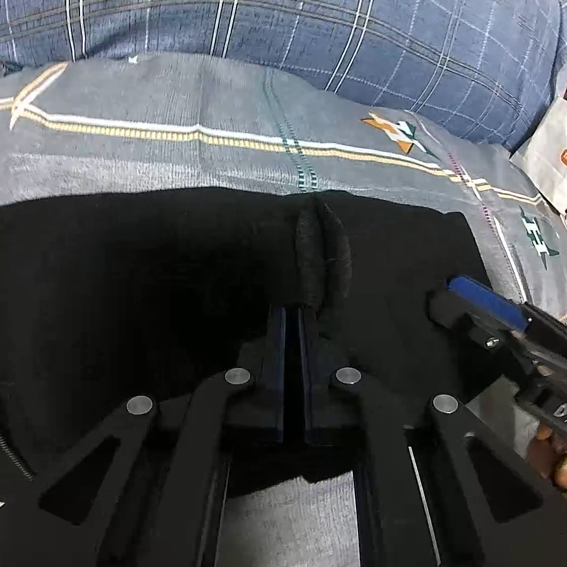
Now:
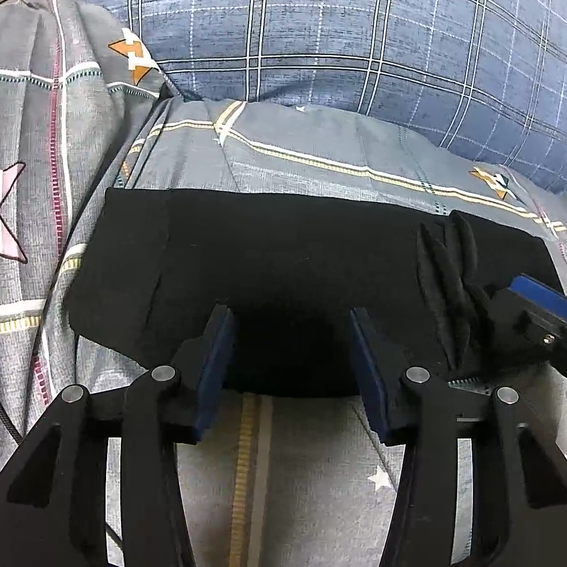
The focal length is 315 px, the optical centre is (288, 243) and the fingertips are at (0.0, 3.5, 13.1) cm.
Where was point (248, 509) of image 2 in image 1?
out of view
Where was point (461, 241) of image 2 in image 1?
[324, 242]
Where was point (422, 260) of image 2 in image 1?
[264, 270]
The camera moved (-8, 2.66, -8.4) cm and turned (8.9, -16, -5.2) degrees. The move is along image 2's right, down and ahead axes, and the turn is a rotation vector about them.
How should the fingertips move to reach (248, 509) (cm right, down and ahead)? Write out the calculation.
In image 1: out of view, so can't triangulate
Estimated depth ≈ 12.6 cm
Right of the camera ≈ -2.2 cm
Down from the camera ≈ 14.6 cm
From the fingertips = (right, down, depth) − fingertips = (-2.2, 14.6, 12.6) − (0.0, 3.5, 13.1) = (-2.2, 11.1, -0.5) cm
Between the fingers? no
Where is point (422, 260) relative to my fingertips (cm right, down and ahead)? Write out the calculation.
In image 1: (264, 270)
Lens distortion: too large to triangulate
Estimated depth ≈ 22.3 cm
Right of the camera ≈ 10.1 cm
Down from the camera ≈ 1.3 cm
From the fingertips = (right, down, depth) − fingertips = (10.1, 1.3, 22.3) − (0.0, 3.5, 13.1) = (10.1, -2.2, 9.2) cm
Between the fingers? no
